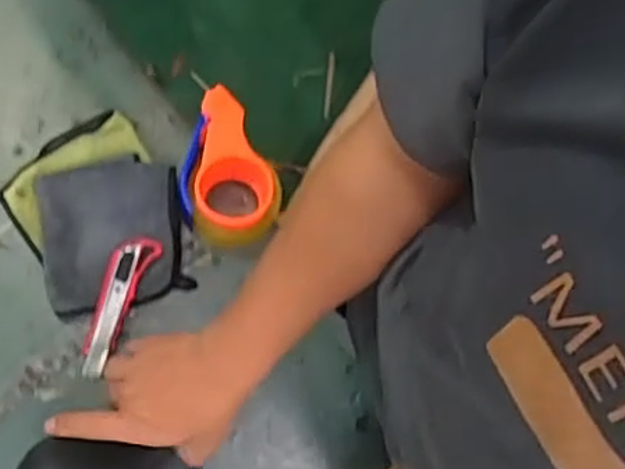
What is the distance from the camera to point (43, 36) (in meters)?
0.90

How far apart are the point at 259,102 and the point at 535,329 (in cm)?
145.2

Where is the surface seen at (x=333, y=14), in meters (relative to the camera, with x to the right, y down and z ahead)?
(0.043, -0.483, 1.776)

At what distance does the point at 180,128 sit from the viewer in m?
0.91

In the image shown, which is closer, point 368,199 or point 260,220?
point 368,199

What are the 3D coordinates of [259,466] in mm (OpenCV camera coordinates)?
(-55, 229, 838)

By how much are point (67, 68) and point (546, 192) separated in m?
0.72

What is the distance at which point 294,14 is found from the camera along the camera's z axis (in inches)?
69.27

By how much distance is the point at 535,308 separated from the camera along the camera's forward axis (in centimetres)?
31.6

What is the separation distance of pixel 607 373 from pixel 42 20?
2.594 ft

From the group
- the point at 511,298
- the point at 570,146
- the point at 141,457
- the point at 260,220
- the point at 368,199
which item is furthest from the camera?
the point at 260,220

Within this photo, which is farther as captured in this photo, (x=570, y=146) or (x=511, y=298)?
(x=511, y=298)

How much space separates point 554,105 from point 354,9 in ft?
5.13

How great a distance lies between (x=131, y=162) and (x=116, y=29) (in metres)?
0.86

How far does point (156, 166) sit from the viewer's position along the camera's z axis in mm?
866

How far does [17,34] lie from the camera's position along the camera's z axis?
2.937 ft

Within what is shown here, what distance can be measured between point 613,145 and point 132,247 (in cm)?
62.3

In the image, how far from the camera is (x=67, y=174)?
844mm

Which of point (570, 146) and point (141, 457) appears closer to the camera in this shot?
point (570, 146)

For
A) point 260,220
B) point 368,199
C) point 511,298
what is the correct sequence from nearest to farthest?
point 511,298, point 368,199, point 260,220

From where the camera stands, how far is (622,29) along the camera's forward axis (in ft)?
0.84

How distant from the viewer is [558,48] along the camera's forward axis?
0.28m

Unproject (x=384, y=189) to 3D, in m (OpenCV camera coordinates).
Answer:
(0.046, -0.030, 0.542)
